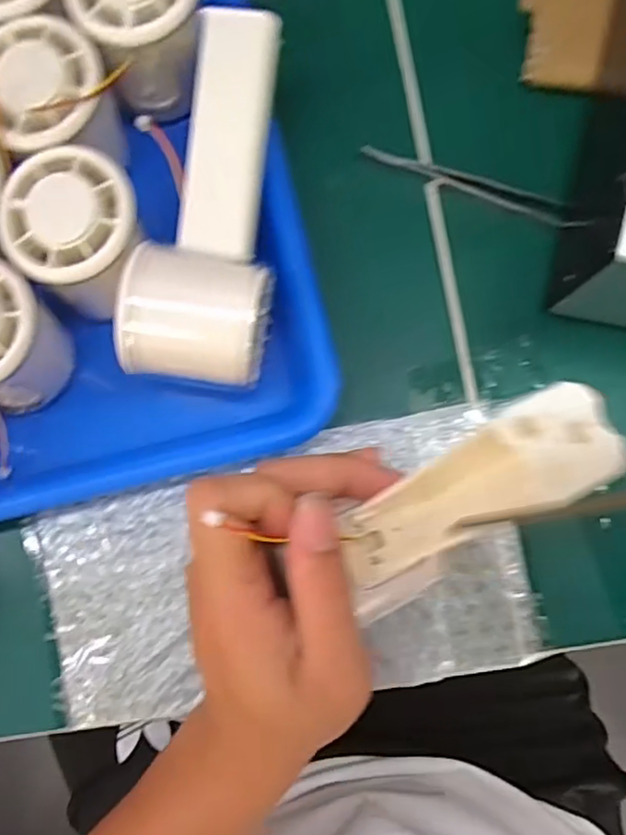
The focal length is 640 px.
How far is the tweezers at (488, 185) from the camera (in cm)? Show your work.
Opposite edges: (365, 145), (588, 226)
Real size across the view ≈ 11.1 cm
Size in pixels = √((588 - 365)² + (226 - 145)²) = 237 px
Depth = focal length × real size / size in pixels = 640 × 11.1 / 237 = 30.0 cm
